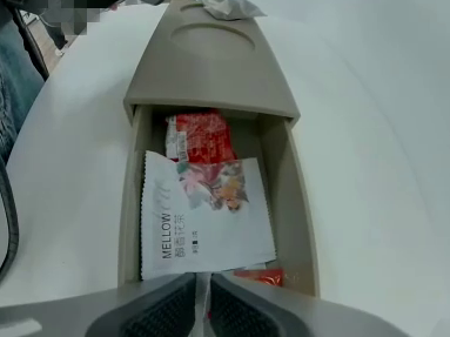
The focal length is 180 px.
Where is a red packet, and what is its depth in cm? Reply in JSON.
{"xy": [200, 137], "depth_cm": 14.4}
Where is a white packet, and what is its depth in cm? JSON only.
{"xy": [205, 218], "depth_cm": 11.8}
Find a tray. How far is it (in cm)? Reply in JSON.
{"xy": [213, 67], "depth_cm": 11.8}
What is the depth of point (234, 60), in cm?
12.6
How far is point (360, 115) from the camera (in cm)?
23.2
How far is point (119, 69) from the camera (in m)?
0.203
